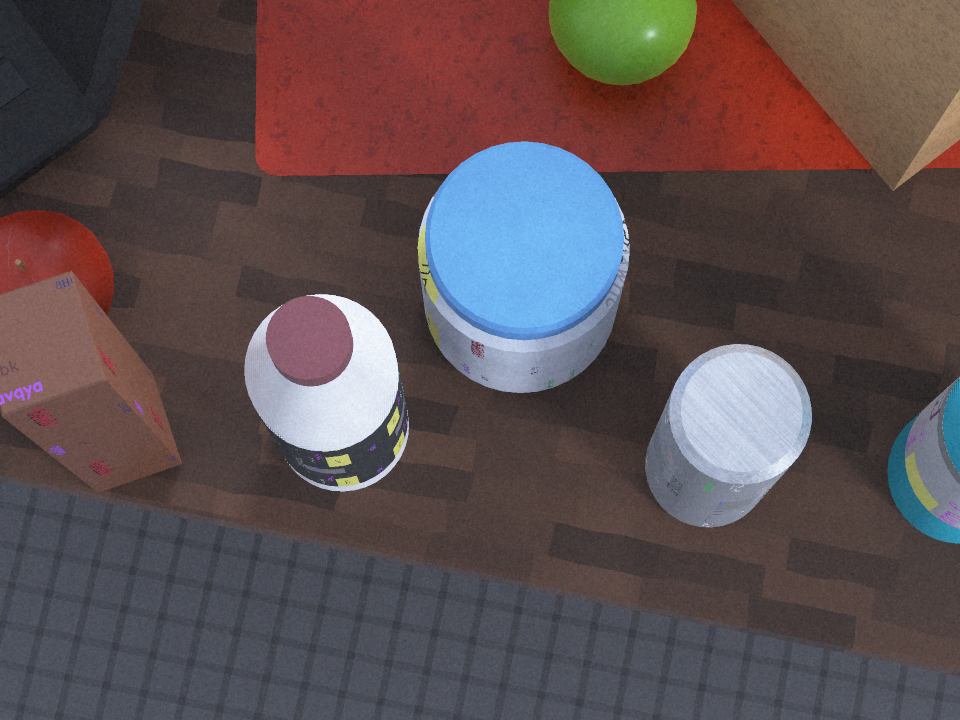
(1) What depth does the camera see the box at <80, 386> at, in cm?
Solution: 74.2
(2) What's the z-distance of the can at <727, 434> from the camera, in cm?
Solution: 79.1
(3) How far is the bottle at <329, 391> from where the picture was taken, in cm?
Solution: 77.4
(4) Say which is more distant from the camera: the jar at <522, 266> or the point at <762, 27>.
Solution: point at <762, 27>
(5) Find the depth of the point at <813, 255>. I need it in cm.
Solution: 94.3
